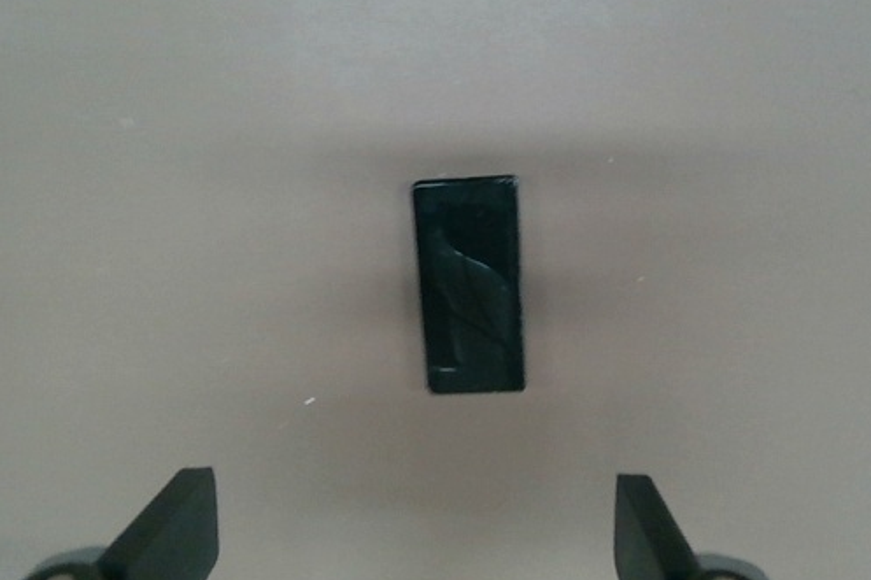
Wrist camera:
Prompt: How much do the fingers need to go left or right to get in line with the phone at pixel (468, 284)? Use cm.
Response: Looks like 1.5 centimetres to the right.

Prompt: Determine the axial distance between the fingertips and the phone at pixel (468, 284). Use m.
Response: 0.305 metres ahead.

